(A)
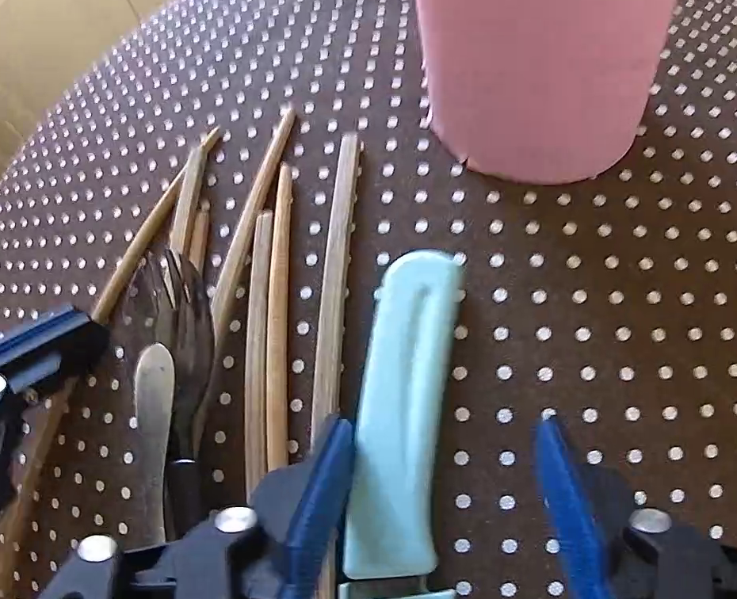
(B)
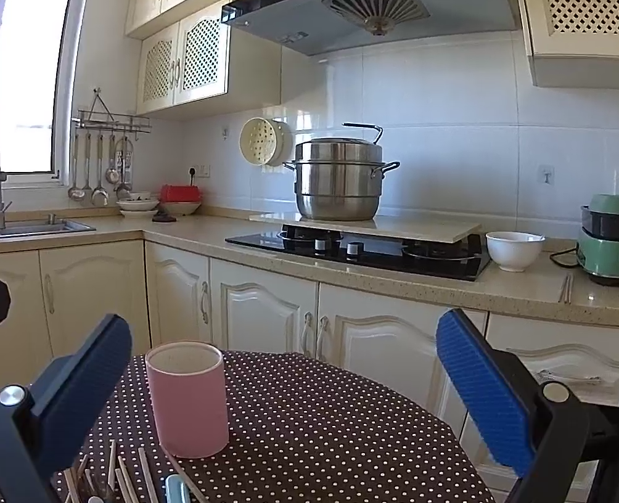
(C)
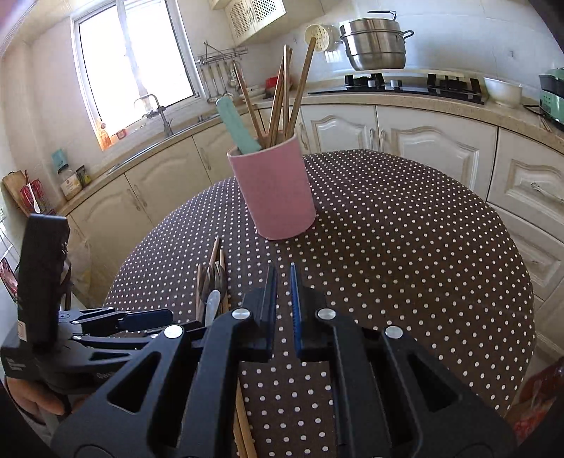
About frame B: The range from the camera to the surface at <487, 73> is 1.073 m.
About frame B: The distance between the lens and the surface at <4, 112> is 1.283 m.
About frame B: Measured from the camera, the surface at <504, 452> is 0.071 m away.
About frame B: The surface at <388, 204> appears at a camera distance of 1.382 m.
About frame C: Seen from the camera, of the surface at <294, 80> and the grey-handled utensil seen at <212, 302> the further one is the surface at <294, 80>.
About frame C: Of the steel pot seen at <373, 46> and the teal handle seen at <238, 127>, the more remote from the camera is the steel pot.
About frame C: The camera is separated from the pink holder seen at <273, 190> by 0.223 m.
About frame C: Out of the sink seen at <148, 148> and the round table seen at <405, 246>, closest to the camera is the round table.
